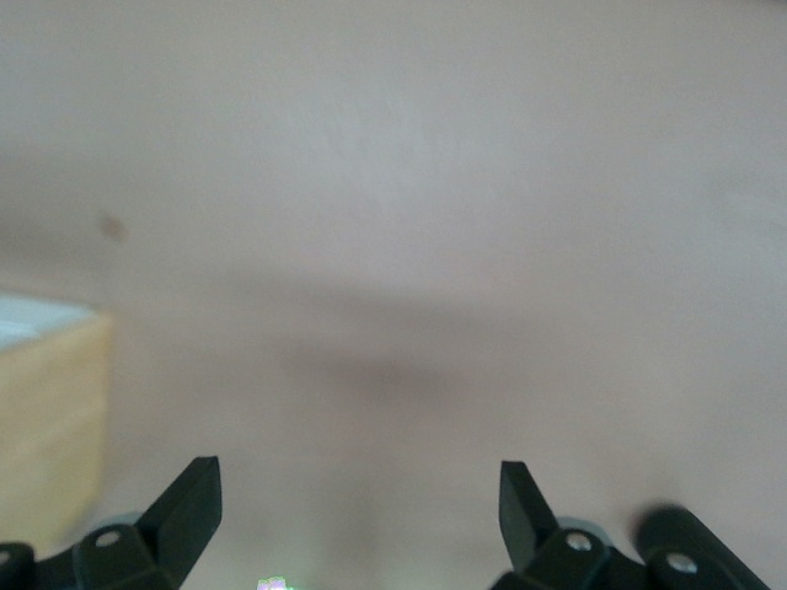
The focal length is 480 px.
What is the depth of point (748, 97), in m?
0.558
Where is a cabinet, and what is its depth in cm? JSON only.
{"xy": [51, 418], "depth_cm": 49.5}
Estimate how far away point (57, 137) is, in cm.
54.2
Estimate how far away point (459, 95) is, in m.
0.547
